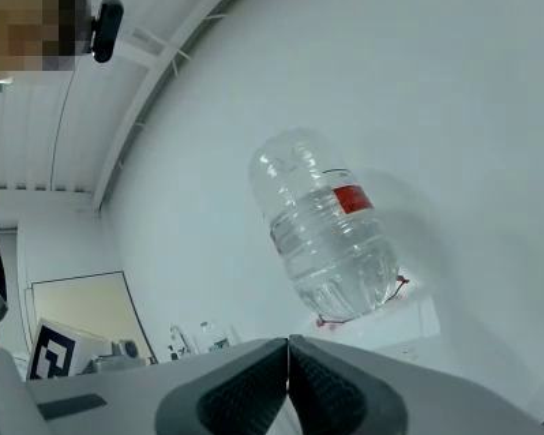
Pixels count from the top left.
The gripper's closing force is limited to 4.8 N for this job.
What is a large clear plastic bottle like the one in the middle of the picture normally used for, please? Holding water or other drinks
What's the range from the camera to pixel (x=205, y=139), in millimeters? Roughly is fine. 1101 millimetres
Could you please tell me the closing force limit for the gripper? 4.8 N
Estimate the camera's range to the bottle at pixel (x=327, y=244). (Unit: millimeters) Roughly is fine. 363 millimetres
Estimate depth: pixel (x=168, y=130). (Unit: millimeters) Roughly is fine. 1391 millimetres
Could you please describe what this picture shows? A tilted view from a gripper camera shows dark gripper fingers at the bottom edge, a large clear plastic bottle near a pale wall, and some smaller items in the background.
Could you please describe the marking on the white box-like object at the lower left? It has a dark square with a white angular symbol inside it.
